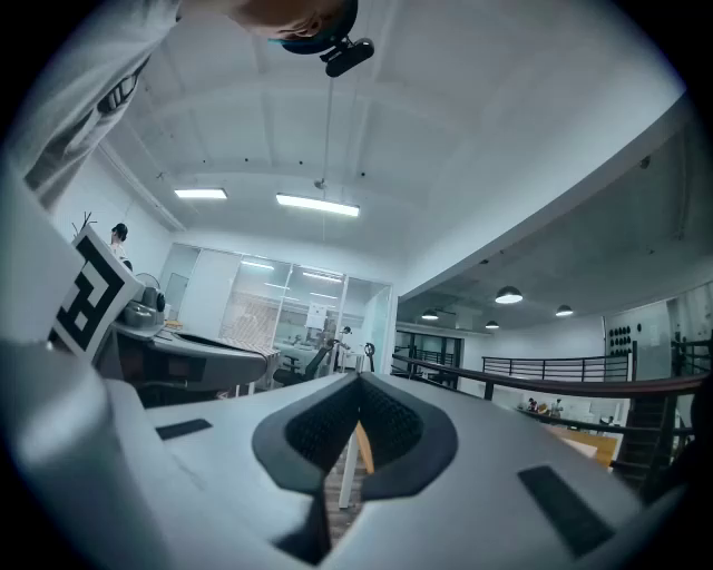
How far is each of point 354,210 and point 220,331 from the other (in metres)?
3.216

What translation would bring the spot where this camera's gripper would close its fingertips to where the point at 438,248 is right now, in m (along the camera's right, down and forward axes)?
(1.162, -0.642, 2.195)

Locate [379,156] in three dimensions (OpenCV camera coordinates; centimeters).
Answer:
(28.9, -196.1, 209.6)

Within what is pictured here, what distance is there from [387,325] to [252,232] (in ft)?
11.213

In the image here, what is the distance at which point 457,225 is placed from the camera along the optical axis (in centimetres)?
190.3

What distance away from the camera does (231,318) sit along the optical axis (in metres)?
2.680

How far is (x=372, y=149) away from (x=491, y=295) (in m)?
4.576

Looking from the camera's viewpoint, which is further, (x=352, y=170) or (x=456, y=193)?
(x=352, y=170)

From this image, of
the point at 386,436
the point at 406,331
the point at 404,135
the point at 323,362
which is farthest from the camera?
the point at 406,331

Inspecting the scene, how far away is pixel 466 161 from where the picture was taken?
1736 millimetres

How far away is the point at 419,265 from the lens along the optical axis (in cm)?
282.3

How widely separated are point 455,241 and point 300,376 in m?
2.871

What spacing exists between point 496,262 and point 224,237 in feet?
18.964

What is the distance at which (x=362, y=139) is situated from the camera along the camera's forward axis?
1.880 meters

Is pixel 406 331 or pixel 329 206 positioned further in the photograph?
pixel 406 331

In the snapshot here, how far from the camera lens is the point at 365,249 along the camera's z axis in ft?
11.348

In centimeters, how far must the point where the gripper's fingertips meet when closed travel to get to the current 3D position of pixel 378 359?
321.0

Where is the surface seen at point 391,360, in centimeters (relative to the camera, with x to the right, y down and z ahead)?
(58.7, 131.9, 293.3)

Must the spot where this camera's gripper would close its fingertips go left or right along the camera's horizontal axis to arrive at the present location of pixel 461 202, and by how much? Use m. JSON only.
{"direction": "right", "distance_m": 1.335}

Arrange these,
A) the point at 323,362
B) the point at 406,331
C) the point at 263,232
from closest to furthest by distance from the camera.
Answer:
1. the point at 323,362
2. the point at 263,232
3. the point at 406,331

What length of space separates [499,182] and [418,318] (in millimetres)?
4765

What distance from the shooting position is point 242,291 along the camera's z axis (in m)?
2.888

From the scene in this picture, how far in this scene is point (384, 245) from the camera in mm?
3545

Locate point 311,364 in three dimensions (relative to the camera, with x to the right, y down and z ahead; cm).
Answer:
(-75.7, 118.9, 244.5)

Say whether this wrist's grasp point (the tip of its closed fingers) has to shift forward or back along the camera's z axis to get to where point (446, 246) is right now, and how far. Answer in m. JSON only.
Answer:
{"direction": "forward", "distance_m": 1.992}

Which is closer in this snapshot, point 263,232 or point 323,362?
point 323,362

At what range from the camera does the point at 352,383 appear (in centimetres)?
9.8
